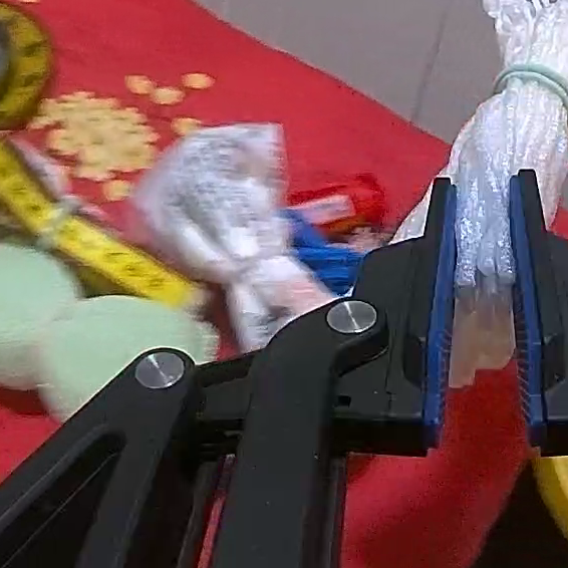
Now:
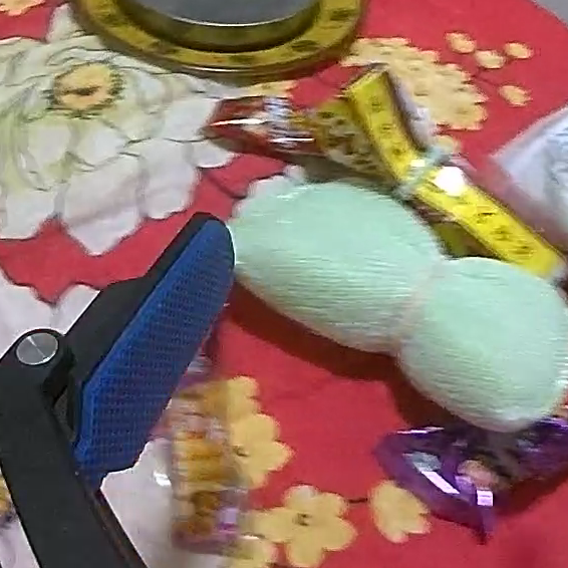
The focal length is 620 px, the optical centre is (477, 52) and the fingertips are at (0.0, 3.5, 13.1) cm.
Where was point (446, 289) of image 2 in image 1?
[67, 329]
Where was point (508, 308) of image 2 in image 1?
[118, 341]
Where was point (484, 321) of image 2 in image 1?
[92, 355]
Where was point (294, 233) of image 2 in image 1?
out of view
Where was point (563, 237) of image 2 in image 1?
[186, 266]
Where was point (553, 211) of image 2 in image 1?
[174, 242]
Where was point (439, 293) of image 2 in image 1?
[59, 333]
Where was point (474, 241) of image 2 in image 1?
[107, 280]
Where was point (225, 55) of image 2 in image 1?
out of view
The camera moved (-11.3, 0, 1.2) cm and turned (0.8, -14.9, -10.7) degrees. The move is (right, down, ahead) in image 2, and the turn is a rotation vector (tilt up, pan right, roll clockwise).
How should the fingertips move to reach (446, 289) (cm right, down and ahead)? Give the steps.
In image 1: (67, 329)
Lens distortion: too large to triangulate
Estimated depth ~ 20.6 cm
Right of the camera ~ -1.1 cm
Down from the camera ~ 8.3 cm
Offset = (right, down, depth) - fingertips = (-1.1, 8.3, 20.6) - (0.0, 3.5, 13.1) = (-1.1, 4.8, 7.5) cm
Between the fingers? no
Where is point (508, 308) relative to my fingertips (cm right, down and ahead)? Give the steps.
In image 1: (118, 341)
Lens distortion: too large to triangulate
Estimated depth ~ 20.8 cm
Right of the camera ~ 1.1 cm
Down from the camera ~ 9.2 cm
Offset = (right, down, depth) - fingertips = (1.1, 9.2, 20.8) - (0.0, 3.5, 13.1) = (1.1, 5.7, 7.7) cm
Between the fingers? no
